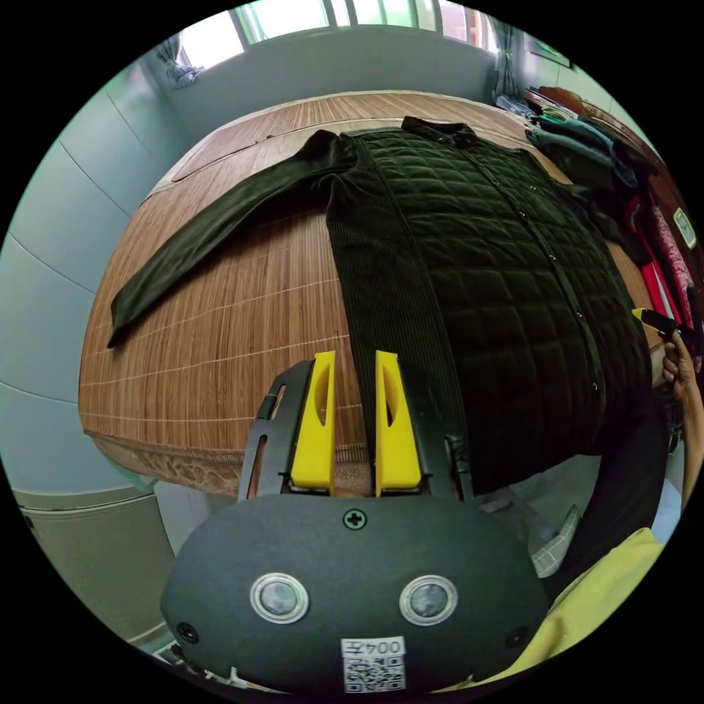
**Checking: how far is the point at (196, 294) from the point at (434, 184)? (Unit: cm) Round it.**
38

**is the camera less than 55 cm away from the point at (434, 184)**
yes

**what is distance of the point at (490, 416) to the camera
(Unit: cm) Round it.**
15

